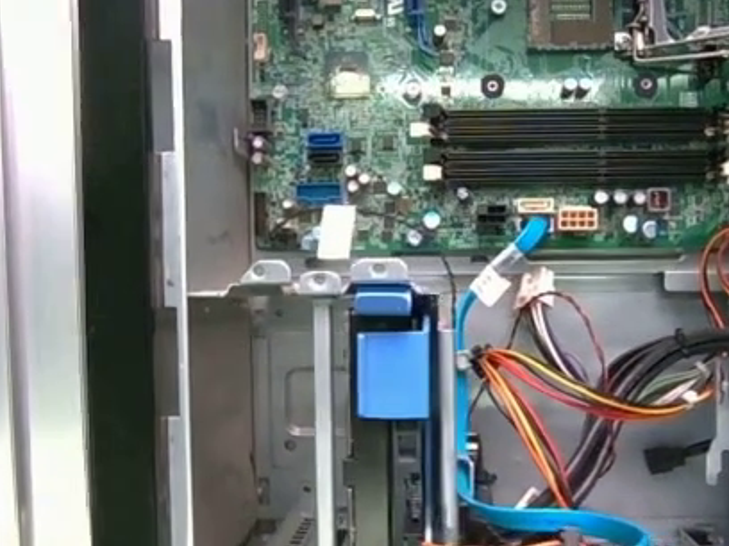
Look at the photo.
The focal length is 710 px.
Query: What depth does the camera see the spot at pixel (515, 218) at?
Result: 34.7 cm
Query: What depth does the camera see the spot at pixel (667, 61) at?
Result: 33.6 cm
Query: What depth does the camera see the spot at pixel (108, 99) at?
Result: 20.7 cm
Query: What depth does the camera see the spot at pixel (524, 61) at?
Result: 34.9 cm
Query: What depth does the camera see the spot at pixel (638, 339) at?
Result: 35.0 cm
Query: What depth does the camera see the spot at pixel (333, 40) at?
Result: 36.0 cm
